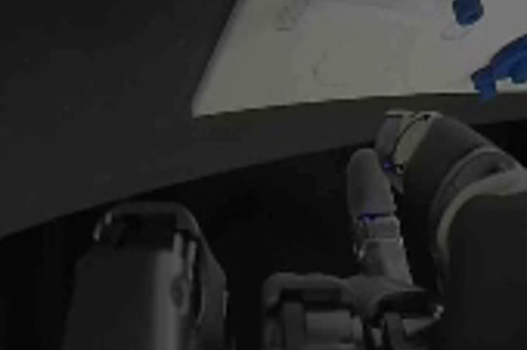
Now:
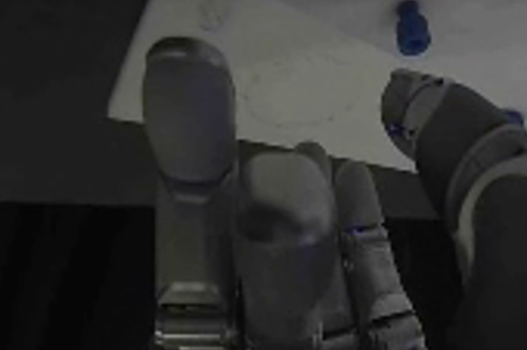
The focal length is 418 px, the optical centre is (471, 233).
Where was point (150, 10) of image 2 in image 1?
[232, 29]
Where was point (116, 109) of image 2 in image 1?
[203, 108]
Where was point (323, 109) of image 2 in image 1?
[382, 64]
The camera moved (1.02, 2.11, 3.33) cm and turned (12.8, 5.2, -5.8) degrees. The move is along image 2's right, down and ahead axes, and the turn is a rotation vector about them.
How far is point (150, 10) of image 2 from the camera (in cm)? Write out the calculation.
Match in image 1: (232, 29)
Lens distortion: too large to triangulate
Depth by eye ≈ 11.6 cm
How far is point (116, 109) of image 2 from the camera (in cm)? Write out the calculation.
Match in image 1: (203, 108)
Lens distortion: too large to triangulate
Depth by eye ≈ 14.8 cm
